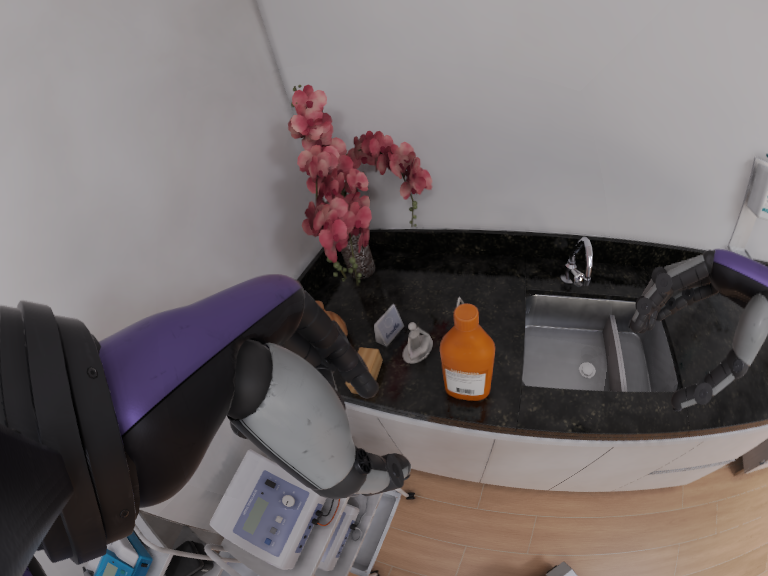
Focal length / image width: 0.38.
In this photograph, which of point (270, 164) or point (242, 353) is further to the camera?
point (270, 164)

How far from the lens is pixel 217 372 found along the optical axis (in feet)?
0.31

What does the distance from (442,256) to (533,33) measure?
0.74 meters

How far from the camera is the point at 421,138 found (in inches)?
29.19

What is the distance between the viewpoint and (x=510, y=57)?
0.50m

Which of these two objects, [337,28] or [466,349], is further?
[337,28]

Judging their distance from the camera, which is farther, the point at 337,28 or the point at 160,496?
the point at 337,28

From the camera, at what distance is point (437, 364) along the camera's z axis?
66.3 cm

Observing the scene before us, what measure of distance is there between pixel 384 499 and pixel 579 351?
103.0 centimetres

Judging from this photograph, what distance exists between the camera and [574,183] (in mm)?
655

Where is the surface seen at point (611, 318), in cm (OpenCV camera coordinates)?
(69.1, 9.3, 69.1)

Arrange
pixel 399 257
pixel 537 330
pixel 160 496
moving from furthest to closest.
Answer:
pixel 399 257
pixel 537 330
pixel 160 496

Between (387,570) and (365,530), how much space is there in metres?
0.57

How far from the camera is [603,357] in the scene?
2.254 ft

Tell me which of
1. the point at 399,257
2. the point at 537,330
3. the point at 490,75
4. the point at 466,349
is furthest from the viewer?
the point at 399,257

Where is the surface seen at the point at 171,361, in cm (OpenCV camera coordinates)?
(-7.1, 2.4, 7.6)

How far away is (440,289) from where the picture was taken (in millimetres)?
850

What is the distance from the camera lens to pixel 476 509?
106.2cm

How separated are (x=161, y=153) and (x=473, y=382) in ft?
2.60

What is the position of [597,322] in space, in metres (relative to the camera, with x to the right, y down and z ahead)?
(0.672, 0.109, 0.739)

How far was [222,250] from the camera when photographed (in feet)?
2.09

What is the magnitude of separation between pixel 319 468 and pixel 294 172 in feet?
2.93

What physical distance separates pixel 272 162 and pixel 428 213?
0.51 metres
